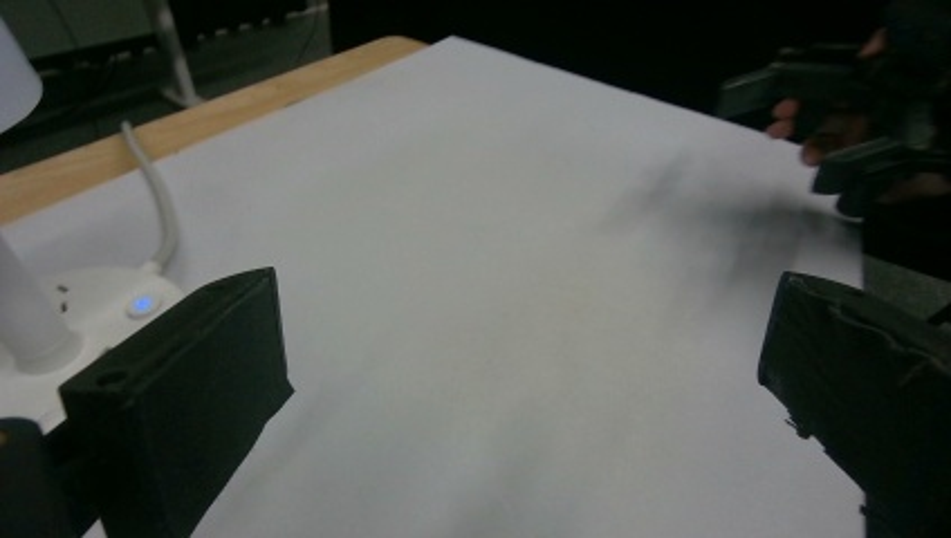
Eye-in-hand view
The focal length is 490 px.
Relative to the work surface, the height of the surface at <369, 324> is 0 inches.
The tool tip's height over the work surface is 6 inches.
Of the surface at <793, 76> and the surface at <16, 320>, the surface at <16, 320> is lower.
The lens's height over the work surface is 9 inches.
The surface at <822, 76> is 5 inches above the work surface.
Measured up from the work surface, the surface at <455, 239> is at 0 inches.
